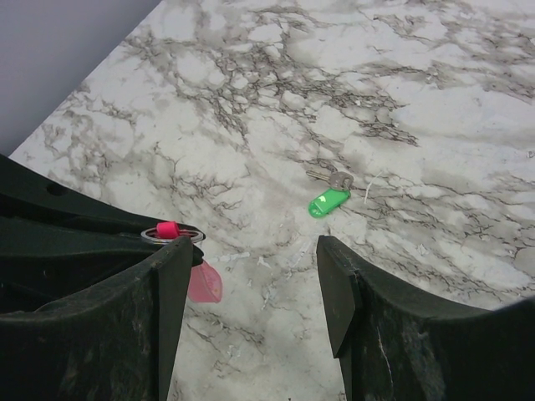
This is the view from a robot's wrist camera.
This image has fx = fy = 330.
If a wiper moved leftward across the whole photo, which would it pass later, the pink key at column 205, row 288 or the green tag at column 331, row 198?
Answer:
the pink key
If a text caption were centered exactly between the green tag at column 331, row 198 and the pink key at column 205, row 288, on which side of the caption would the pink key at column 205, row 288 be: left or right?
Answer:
left
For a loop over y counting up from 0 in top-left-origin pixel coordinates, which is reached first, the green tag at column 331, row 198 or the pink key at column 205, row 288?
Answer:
the green tag
